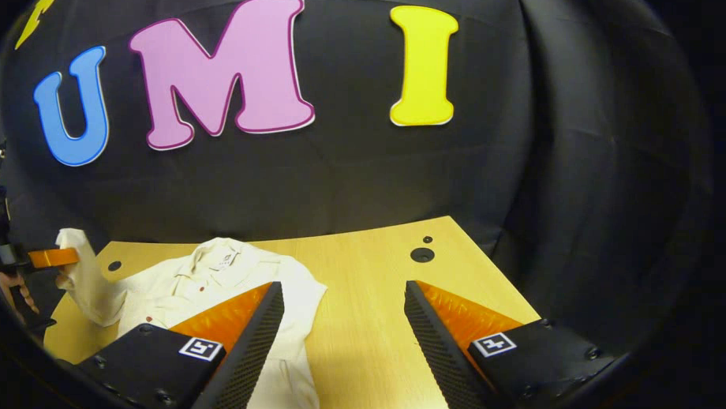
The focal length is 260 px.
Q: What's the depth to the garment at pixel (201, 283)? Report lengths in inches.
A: Roughly 17.8 inches
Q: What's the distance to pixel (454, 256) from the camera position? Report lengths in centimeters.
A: Roughly 56.0 centimeters
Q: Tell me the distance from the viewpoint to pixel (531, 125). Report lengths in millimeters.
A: Roughly 588 millimeters
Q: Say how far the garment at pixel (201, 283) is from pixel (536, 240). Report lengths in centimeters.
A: Roughly 91.7 centimeters
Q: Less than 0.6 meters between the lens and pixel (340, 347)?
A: Yep
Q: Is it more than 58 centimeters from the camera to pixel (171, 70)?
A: Nope
